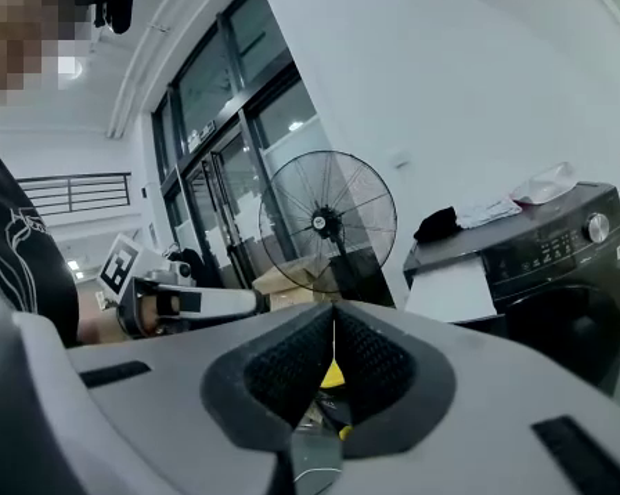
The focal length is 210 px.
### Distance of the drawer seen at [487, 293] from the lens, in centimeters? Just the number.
31.8

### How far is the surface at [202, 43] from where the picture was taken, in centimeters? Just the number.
235.7

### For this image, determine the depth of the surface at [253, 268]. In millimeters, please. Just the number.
2650

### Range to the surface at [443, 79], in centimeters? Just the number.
78.8

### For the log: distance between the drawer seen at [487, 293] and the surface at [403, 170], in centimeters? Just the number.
98.5

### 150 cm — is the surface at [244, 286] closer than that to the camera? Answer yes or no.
no

